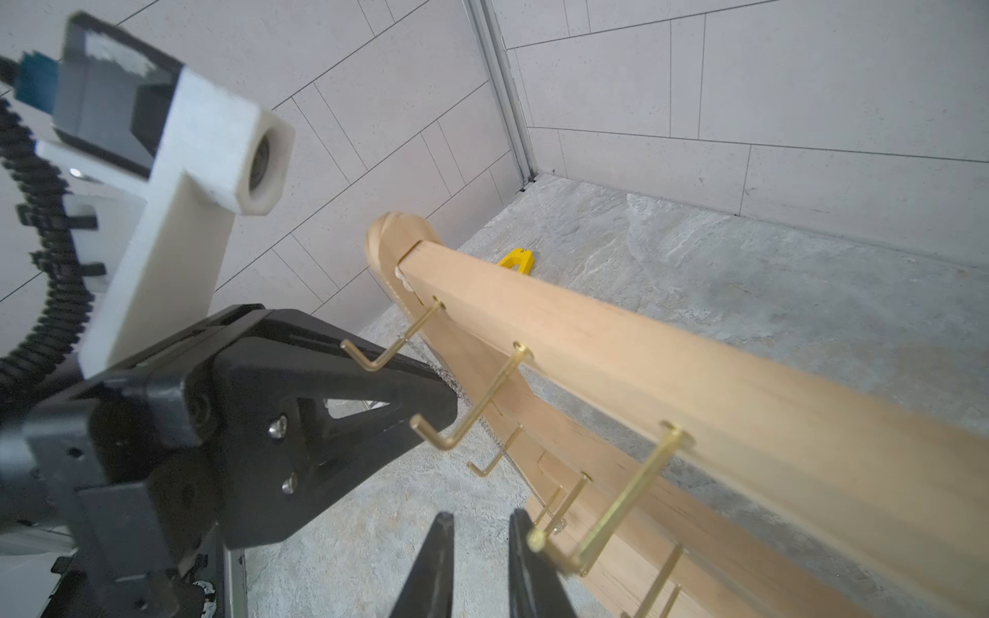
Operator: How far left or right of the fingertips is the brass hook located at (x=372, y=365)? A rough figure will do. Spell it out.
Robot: left four centimetres
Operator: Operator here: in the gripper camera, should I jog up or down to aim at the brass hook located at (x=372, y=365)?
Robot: up
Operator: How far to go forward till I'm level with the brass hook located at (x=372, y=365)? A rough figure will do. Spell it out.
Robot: four centimetres
